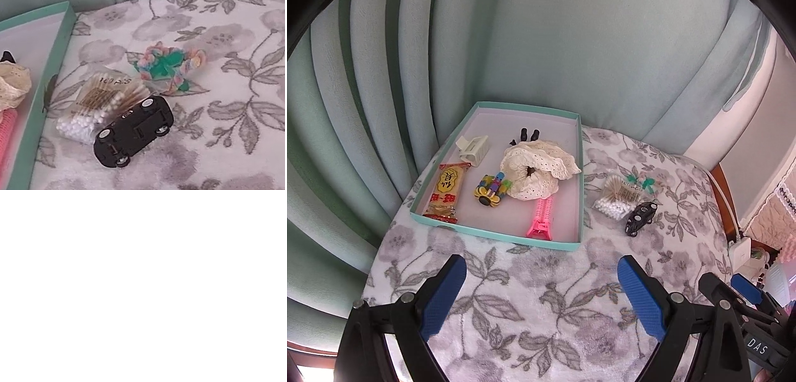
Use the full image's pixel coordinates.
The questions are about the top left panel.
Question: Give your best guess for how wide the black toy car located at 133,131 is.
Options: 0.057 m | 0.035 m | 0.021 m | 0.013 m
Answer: 0.035 m

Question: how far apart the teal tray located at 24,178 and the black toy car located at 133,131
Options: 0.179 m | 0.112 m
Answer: 0.112 m

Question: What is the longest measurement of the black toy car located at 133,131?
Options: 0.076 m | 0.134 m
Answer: 0.076 m

